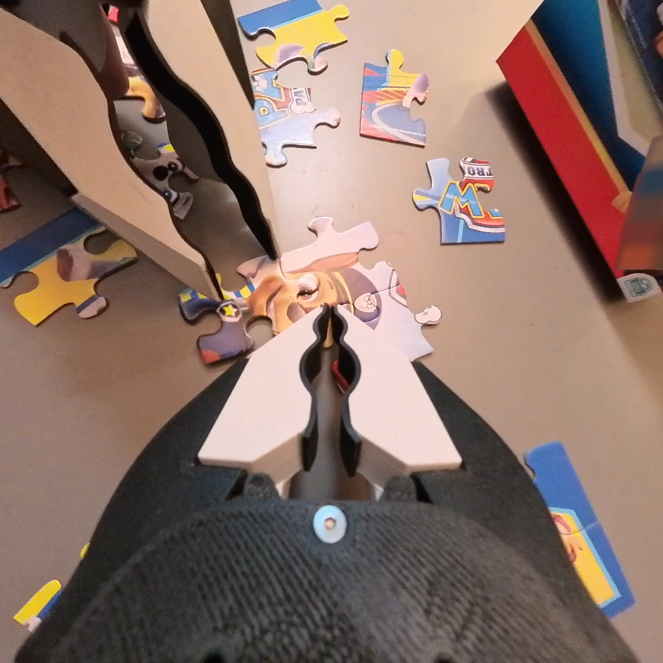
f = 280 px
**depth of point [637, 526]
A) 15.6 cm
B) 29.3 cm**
A

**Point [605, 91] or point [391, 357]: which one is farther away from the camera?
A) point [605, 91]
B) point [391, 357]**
A

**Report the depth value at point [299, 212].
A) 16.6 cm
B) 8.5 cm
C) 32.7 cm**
A

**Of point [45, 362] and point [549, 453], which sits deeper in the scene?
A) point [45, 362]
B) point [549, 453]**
B

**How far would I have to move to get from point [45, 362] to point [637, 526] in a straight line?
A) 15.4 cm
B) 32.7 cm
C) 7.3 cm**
B

